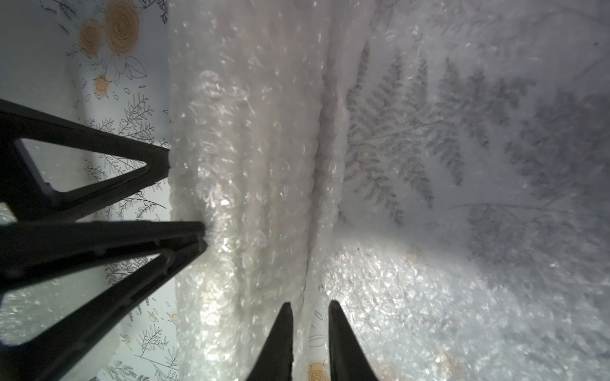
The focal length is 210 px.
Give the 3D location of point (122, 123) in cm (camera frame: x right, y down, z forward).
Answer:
(-16.8, -5.8, 19.3)

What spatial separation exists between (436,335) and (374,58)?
15.9cm

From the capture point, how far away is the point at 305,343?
158 mm

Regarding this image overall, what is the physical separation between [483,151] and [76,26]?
33.7 centimetres

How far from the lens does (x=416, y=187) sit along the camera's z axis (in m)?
0.123

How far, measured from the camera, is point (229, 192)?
8.8cm

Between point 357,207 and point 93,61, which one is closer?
point 357,207

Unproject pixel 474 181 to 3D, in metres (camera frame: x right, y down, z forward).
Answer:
(0.089, -0.005, 0.114)

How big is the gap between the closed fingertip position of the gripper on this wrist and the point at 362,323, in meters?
0.070

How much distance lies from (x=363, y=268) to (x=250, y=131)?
0.105 metres

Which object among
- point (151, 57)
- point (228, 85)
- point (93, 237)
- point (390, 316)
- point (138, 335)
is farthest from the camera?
point (138, 335)

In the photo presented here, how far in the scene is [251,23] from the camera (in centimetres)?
8.2

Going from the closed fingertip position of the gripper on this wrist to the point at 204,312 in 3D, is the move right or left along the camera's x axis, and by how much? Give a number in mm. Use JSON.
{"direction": "left", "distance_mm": 49}

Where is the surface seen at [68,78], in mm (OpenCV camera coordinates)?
(-234, -103, 208)

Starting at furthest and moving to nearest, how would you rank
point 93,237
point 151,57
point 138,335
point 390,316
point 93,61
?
point 138,335, point 93,61, point 151,57, point 390,316, point 93,237

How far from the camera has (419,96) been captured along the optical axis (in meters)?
0.117

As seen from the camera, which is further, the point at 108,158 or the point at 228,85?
the point at 108,158

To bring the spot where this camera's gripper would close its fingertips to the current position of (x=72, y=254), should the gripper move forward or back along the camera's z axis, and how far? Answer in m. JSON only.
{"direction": "back", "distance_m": 0.038}

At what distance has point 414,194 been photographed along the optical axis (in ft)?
0.407

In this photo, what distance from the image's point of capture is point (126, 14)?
17.4 centimetres

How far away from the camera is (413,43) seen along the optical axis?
114mm

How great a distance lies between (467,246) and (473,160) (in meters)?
0.044

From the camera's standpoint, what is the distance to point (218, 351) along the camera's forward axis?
0.103 m

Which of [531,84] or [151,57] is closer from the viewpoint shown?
[531,84]

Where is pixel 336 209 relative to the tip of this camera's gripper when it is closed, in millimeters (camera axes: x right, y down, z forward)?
(18, -40, 44)

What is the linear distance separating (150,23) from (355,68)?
0.168 meters
